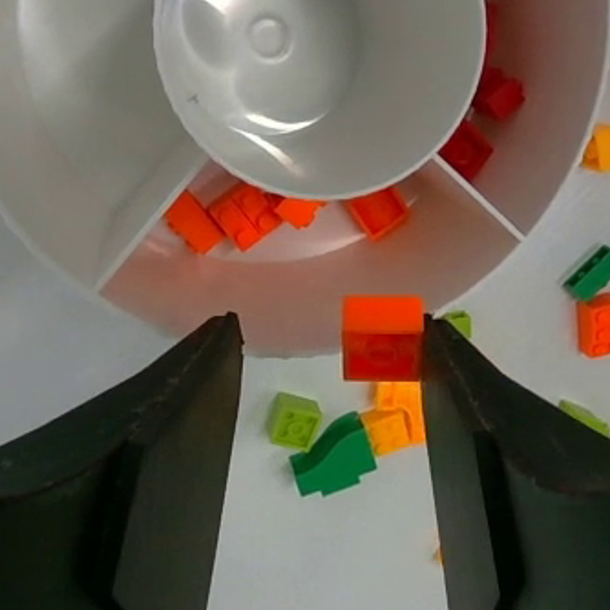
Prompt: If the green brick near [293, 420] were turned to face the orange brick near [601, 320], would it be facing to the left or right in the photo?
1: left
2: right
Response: 2: right

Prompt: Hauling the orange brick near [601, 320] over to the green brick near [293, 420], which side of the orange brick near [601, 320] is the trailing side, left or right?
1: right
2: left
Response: 1: right

